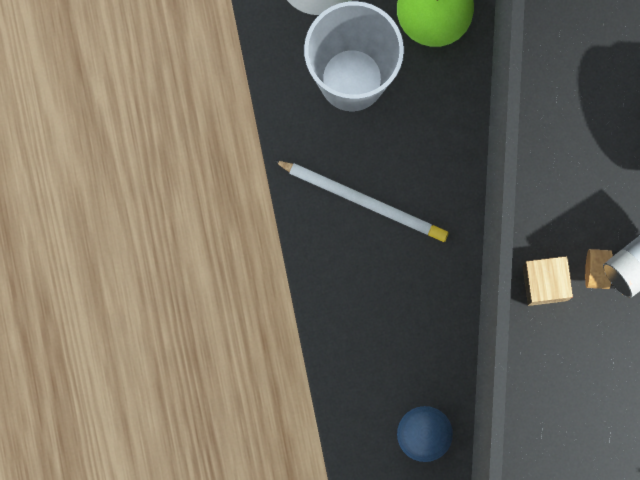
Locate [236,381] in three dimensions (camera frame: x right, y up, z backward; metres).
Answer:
(-0.101, -0.172, -2.425)

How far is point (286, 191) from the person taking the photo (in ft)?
5.21

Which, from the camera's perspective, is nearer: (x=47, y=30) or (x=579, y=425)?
(x=579, y=425)

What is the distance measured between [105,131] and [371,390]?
980 mm

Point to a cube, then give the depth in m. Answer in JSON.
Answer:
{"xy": [547, 281], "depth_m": 1.543}

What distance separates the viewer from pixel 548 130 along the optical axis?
159.1 cm

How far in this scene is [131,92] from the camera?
2471mm

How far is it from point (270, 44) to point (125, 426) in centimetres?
92.1

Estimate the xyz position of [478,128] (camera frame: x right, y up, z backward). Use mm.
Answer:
(126, 89, -1594)

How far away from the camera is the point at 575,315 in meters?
1.57

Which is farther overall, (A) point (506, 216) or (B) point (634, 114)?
(B) point (634, 114)

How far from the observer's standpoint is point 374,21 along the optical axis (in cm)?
151.9

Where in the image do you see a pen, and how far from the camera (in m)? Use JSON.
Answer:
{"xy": [365, 201], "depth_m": 1.578}

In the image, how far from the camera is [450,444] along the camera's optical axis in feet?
5.04

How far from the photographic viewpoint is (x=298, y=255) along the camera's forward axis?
158.1 cm

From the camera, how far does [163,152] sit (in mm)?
2461

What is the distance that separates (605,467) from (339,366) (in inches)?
8.72

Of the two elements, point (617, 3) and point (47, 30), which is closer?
point (617, 3)

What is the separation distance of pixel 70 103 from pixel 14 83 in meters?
0.07
